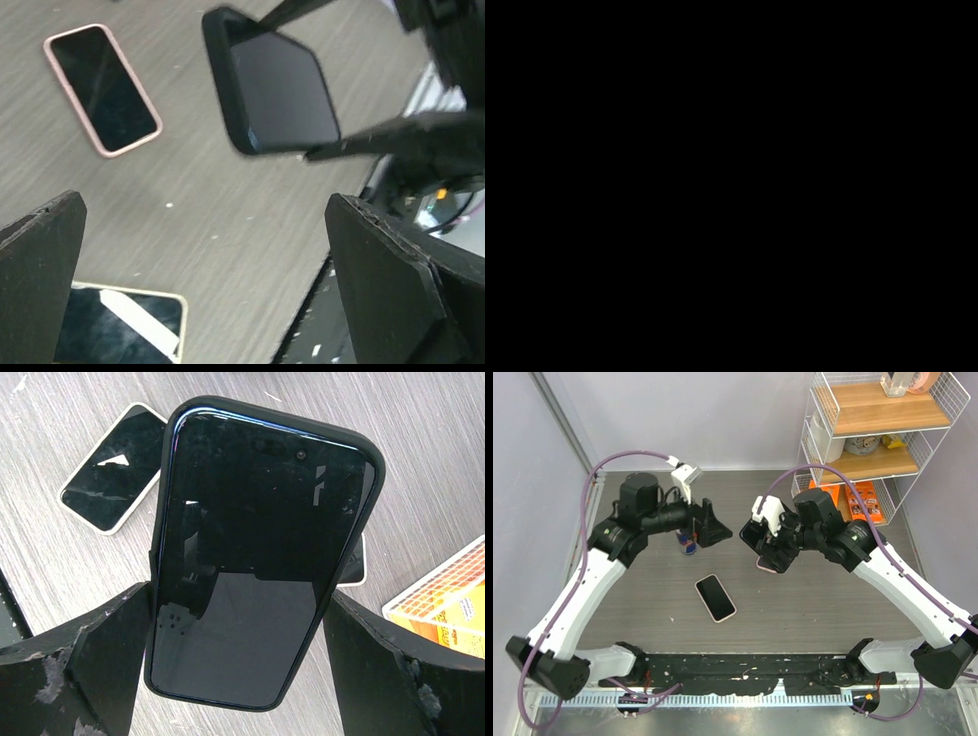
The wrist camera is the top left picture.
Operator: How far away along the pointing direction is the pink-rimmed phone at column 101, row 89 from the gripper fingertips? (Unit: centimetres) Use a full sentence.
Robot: In the pointing direction, the distance still to close between the jaws and the pink-rimmed phone at column 101, row 89 is 27.9 centimeters.
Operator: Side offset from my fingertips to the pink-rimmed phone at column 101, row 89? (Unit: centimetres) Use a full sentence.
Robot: To be in line with the pink-rimmed phone at column 101, row 89, the fingertips should slide 12.7 centimeters to the left.
